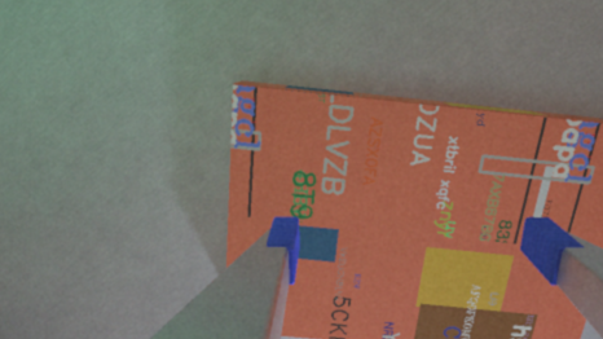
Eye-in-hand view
1. Which direction, left or right, aligns the end effector with point (289, 53)?
left
2. Please estimate how far point (289, 53) lies ahead of the gripper tips along its pointing axis. Spell it out.
six inches
3. Sideways and up-down adjustment to point the claw at point (592, 76)? Spell it out.
five inches right, one inch up
4. How far left or right should I steer the arm to line up with point (537, 170)? Spell it out.
four inches right
5. Tell me which way, left or right, the TCP should go for the book.
right
